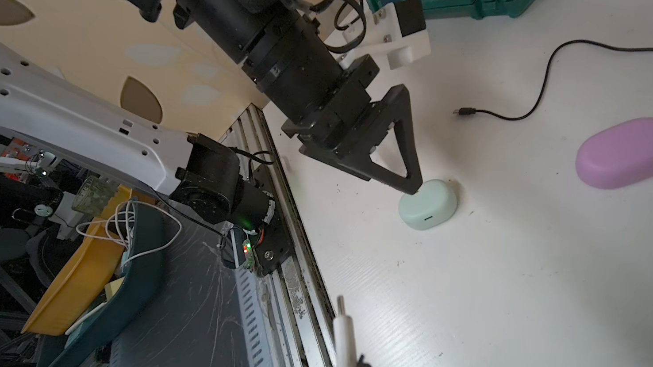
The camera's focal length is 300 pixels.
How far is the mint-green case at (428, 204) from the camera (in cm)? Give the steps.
Actual size ≈ 5.9 cm
Opposite edges: (403, 221), (454, 189)
Apparent size = √((454 - 403)² + (221 - 189)²) = 60 px
Distance from the camera = focal length × actual size / apparent size = 300 × 5.9 / 60 = 29.5 cm
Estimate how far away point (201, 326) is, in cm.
47.1
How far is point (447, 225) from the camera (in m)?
0.30
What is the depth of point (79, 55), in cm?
52.1
